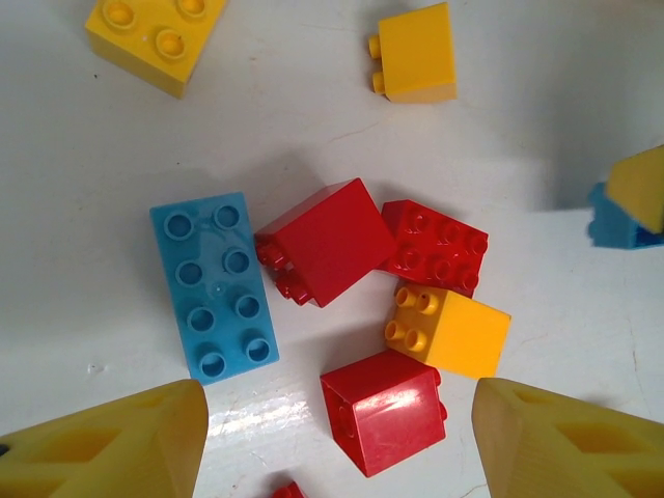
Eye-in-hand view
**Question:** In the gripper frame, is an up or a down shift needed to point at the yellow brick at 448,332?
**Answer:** Down

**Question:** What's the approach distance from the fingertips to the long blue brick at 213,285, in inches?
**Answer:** Roughly 2.0 inches

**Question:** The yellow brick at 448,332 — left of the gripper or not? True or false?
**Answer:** False

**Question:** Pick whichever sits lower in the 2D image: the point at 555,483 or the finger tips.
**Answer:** The point at 555,483

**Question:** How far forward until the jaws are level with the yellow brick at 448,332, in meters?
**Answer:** Roughly 0.066 meters

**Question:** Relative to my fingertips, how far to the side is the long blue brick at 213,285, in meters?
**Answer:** 0.043 meters to the left

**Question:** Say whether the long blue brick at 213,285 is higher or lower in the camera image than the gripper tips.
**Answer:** Higher

